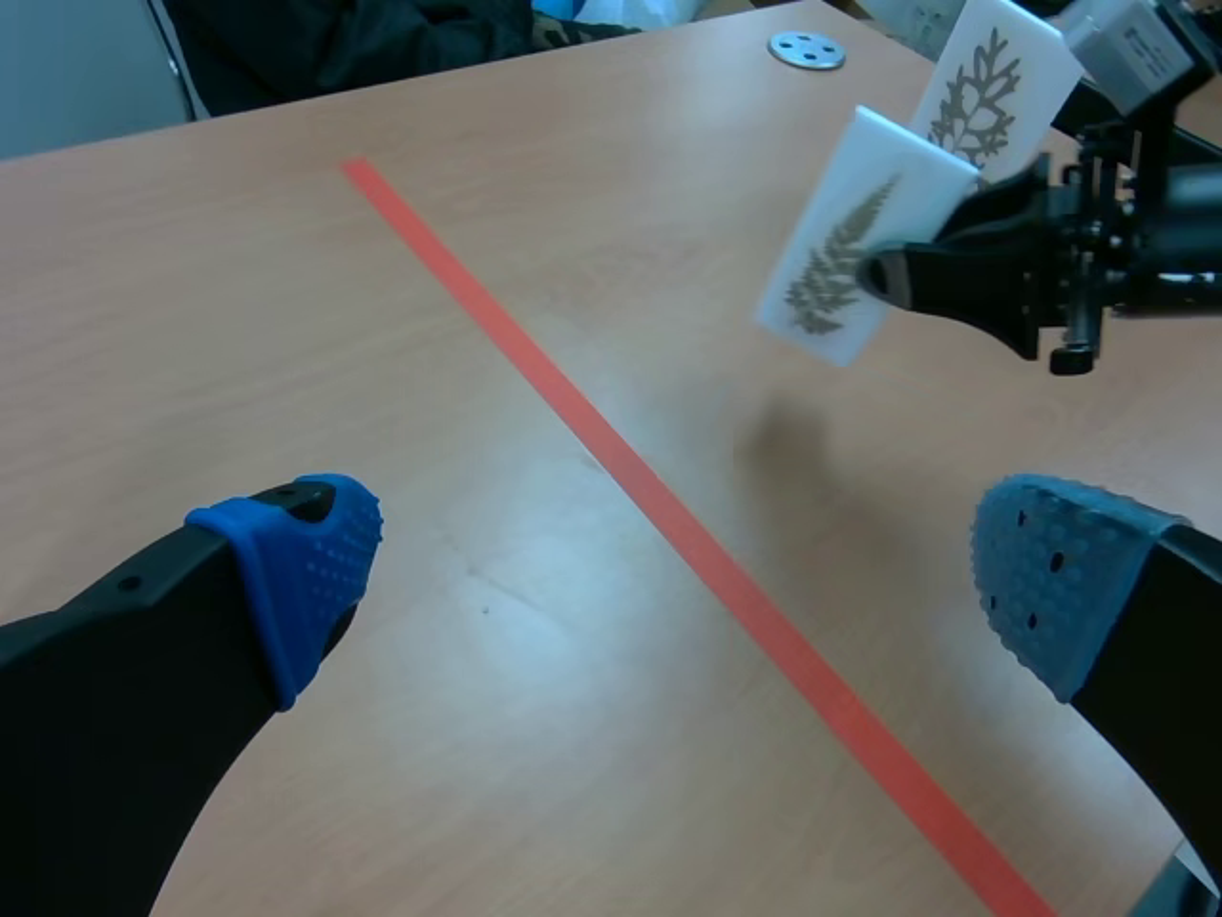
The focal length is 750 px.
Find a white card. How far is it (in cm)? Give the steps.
Location: (888, 190)
Edges: (804, 349), (920, 140)
Apparent span = sqrt((920 - 804)**2 + (349 - 140)**2) = 239 px
Actual span ~ 10.7 cm
Distance from the camera = focal length * actual span / apparent span = 750 * 10.7 / 239 = 33.6 cm
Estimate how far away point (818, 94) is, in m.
0.641
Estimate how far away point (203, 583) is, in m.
0.082
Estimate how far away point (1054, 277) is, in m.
0.276
